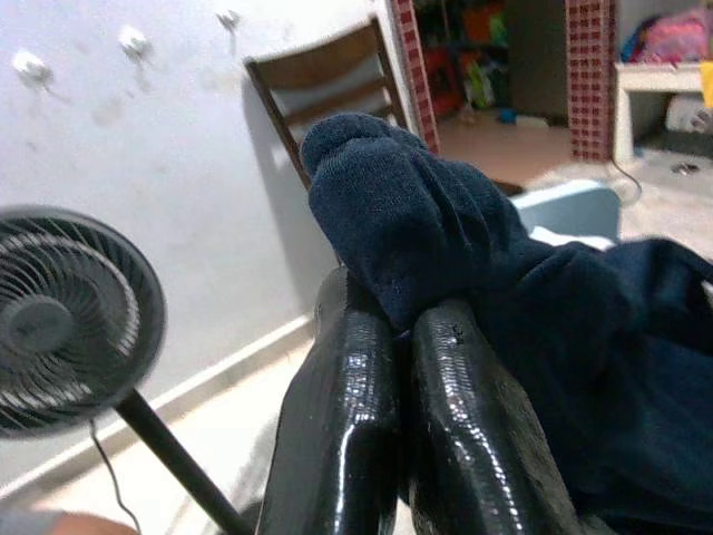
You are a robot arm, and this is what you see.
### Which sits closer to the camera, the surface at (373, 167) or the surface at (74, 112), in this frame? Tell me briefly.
Closer: the surface at (373, 167)

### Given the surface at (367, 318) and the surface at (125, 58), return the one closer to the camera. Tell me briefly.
The surface at (367, 318), by the look of it.

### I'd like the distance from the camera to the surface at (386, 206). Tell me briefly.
Maybe 7.6 cm.

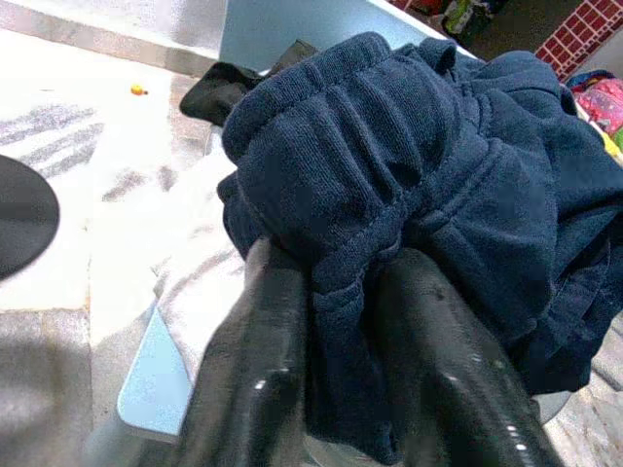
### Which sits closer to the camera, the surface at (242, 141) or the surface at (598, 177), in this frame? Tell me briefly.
Closer: the surface at (242, 141)

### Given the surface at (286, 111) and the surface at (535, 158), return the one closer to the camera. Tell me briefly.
The surface at (286, 111), by the look of it.

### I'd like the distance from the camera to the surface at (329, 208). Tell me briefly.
Maybe 7.2 cm.

